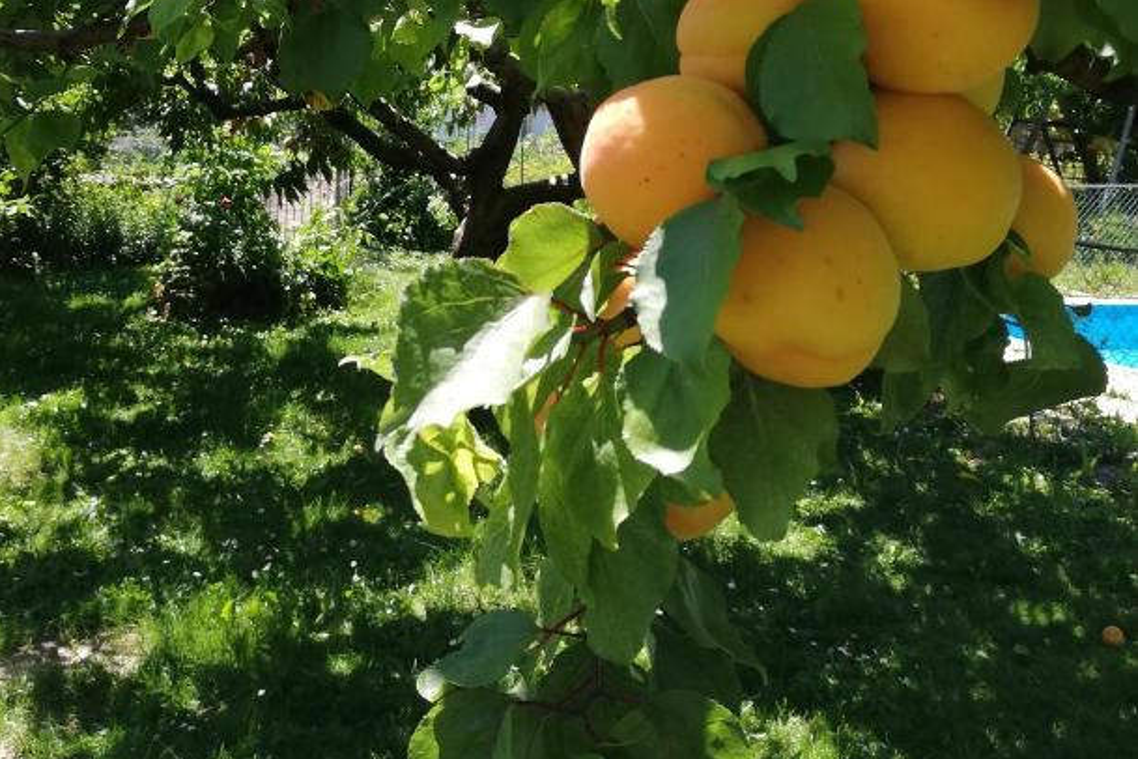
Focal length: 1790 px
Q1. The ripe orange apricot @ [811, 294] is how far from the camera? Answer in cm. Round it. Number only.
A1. 43

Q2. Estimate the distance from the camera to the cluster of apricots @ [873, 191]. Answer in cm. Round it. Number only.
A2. 45

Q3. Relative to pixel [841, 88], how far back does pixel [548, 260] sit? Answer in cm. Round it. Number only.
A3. 7

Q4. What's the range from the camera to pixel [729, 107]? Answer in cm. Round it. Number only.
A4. 45

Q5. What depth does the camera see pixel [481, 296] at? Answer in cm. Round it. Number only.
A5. 48

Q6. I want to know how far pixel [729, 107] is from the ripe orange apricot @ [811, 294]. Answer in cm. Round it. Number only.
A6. 5

